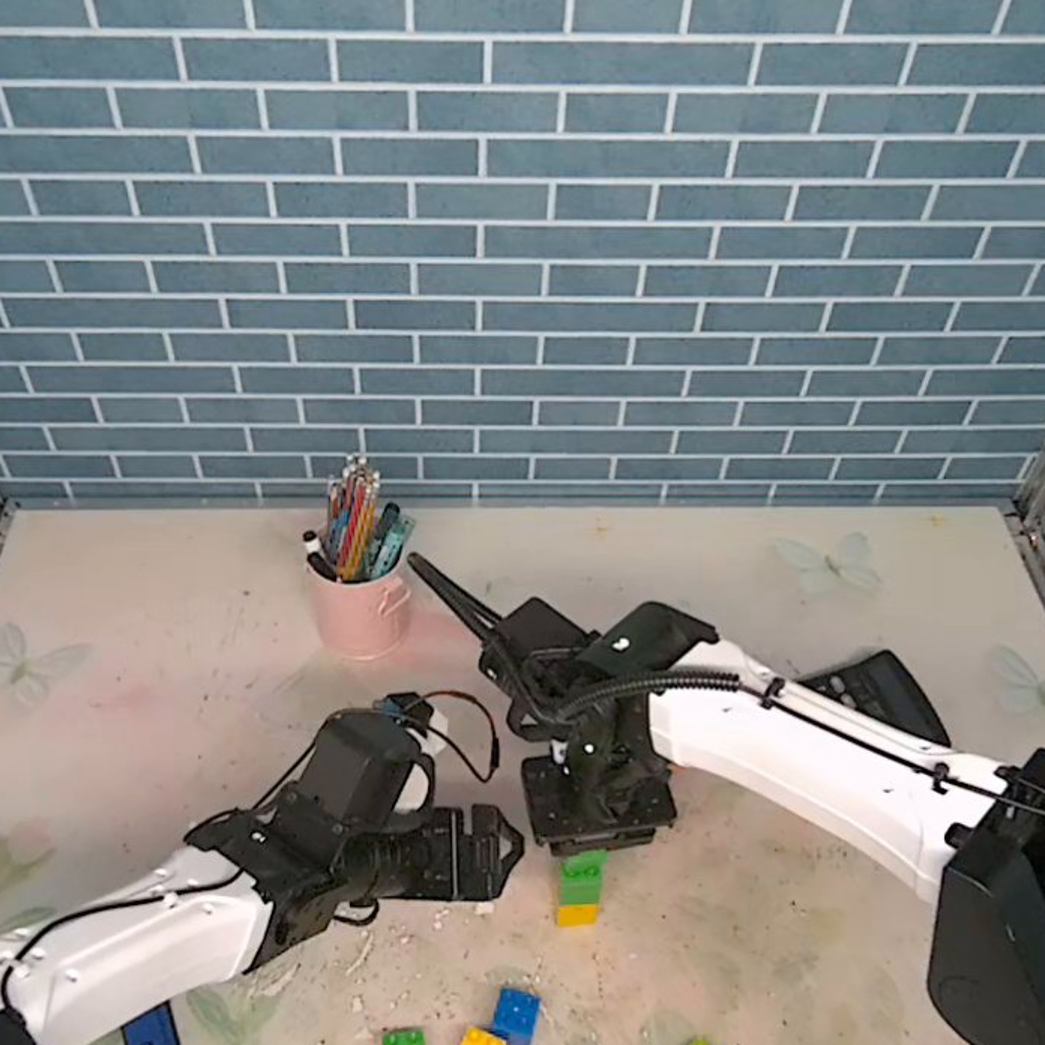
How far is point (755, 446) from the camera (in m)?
1.21
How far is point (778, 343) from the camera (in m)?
1.11
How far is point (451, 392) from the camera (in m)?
1.15
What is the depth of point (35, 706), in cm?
106.2
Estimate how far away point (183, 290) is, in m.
1.06
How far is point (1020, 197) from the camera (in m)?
0.99
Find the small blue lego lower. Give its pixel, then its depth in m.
(517, 1017), 0.838 m
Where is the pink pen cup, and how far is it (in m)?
(362, 619), 1.055 m
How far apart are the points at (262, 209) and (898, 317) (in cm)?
62.0
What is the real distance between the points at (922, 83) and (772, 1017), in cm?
77.2
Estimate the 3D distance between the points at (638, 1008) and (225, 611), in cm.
55.6
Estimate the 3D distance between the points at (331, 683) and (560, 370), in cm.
39.3
